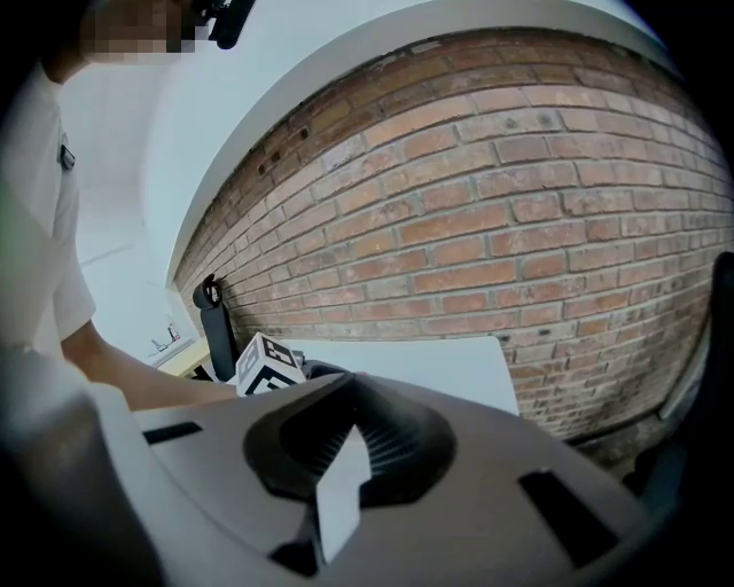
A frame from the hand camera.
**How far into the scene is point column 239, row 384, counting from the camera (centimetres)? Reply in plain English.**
Roughly 17.9 centimetres from the viewpoint.

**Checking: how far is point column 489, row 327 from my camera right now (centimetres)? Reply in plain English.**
Estimated at 35.9 centimetres.

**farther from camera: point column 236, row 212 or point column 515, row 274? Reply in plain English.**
I'd go with point column 236, row 212.

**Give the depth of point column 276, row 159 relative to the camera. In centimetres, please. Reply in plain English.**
Looks like 41.1 centimetres.

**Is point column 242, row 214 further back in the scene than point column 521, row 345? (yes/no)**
yes

